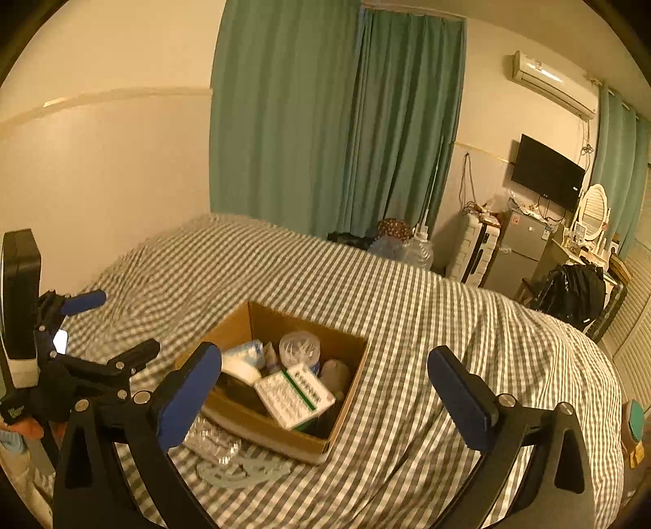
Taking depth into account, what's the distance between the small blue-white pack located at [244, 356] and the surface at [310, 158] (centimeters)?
It comes to 153.4 centimeters.
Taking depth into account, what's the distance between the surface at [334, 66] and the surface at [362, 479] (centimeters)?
It comes to 215.8 centimeters.
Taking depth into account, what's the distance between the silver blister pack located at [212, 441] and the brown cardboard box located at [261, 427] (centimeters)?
It comes to 12.0 centimeters.
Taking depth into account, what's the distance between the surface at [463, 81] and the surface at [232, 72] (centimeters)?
It comes to 193.7 centimeters.
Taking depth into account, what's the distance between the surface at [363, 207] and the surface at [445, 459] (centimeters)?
It comes to 242.3 centimeters.
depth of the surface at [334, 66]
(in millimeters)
1405 millimeters, roughly.
